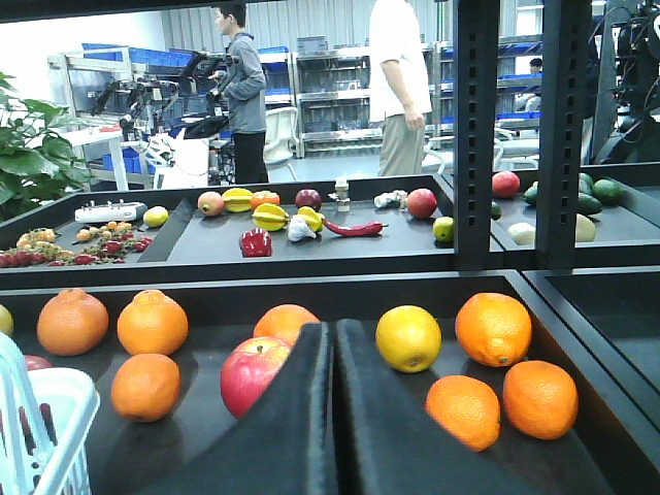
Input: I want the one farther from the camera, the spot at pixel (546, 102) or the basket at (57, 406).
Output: The spot at pixel (546, 102) is further away.
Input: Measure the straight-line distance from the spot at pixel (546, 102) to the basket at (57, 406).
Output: Roughly 70.7 centimetres.
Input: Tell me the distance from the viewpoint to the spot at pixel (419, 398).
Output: Its depth is about 62.9 centimetres.
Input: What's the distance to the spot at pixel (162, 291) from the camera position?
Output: Roughly 84.0 centimetres.
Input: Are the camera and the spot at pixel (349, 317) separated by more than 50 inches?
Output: No.
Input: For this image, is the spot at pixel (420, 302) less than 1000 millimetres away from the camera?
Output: Yes.
